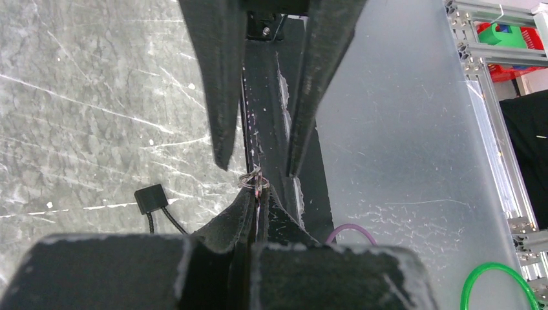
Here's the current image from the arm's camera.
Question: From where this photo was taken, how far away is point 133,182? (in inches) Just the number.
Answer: 14.9

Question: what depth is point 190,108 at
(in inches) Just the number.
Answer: 16.7

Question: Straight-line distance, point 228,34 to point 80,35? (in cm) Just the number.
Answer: 43.8

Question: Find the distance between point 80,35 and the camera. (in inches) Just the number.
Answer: 15.9

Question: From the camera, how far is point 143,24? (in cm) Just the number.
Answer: 43.5

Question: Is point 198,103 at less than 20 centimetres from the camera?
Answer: nope

